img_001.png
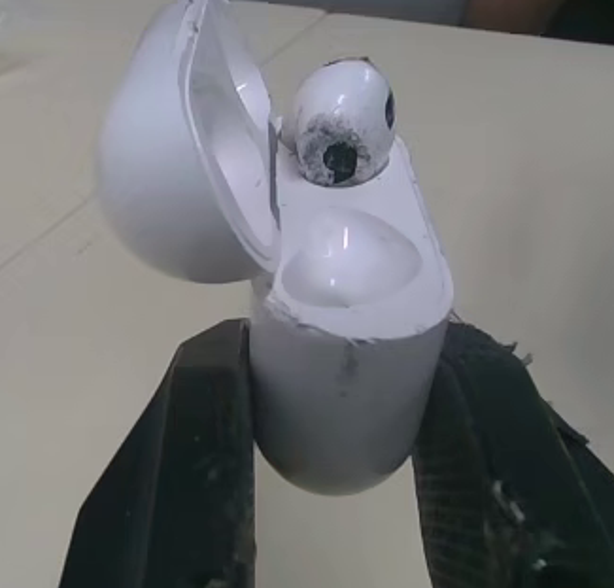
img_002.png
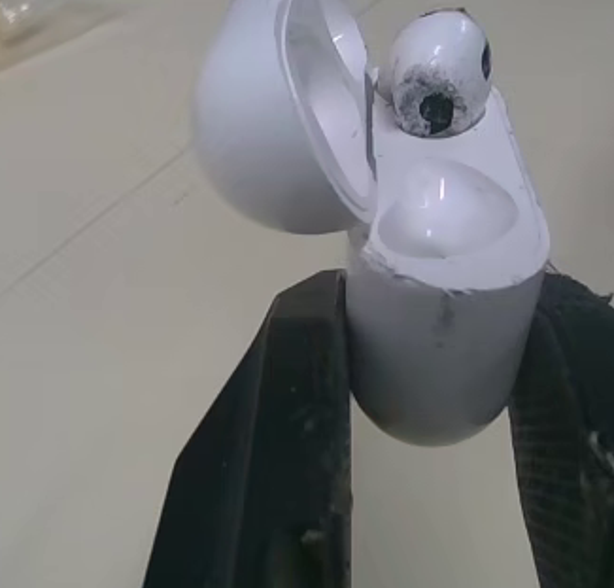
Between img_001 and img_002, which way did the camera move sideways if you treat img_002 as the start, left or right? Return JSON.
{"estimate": "right"}
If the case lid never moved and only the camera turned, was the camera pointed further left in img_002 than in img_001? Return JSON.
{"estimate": "yes"}
